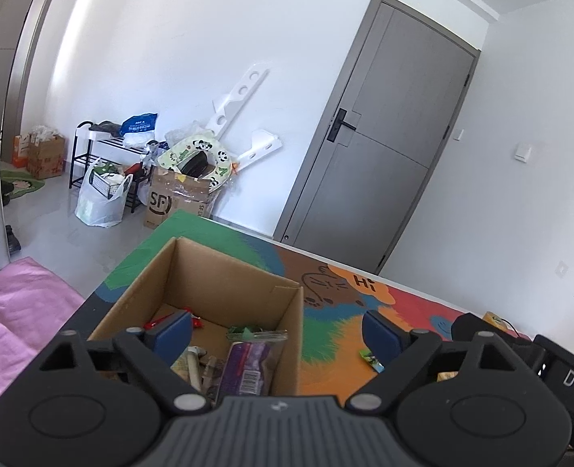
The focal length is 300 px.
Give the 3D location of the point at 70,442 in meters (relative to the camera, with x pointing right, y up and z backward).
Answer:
(-0.042, -0.040, -0.036)

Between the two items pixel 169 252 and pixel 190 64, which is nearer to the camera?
pixel 169 252

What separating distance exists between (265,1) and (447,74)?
130.4 centimetres

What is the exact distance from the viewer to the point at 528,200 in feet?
3.232

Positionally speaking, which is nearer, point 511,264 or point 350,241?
point 511,264

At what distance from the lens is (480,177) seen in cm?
137.5

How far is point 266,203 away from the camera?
2.054m

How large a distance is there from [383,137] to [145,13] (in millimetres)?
1881

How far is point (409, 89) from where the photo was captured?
172.1cm

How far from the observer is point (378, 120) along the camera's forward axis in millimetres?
1818

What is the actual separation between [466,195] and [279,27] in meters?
1.516

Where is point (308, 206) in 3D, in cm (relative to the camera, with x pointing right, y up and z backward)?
(15.1, 18.7, -206.2)

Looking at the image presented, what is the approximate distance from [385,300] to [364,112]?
1.547 metres

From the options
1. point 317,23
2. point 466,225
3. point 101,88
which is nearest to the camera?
point 466,225

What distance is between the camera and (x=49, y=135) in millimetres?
1701

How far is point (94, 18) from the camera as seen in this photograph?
1.480 meters

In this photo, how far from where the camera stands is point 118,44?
1.590 metres

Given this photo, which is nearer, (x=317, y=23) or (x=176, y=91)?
(x=317, y=23)

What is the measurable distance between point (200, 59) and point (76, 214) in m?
1.283

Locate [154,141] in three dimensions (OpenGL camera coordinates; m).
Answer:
(-0.844, 0.594, -1.742)

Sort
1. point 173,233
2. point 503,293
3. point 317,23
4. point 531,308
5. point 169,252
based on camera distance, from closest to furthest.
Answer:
1. point 169,252
2. point 173,233
3. point 531,308
4. point 503,293
5. point 317,23

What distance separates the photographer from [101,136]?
1691 millimetres

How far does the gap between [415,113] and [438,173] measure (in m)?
0.435
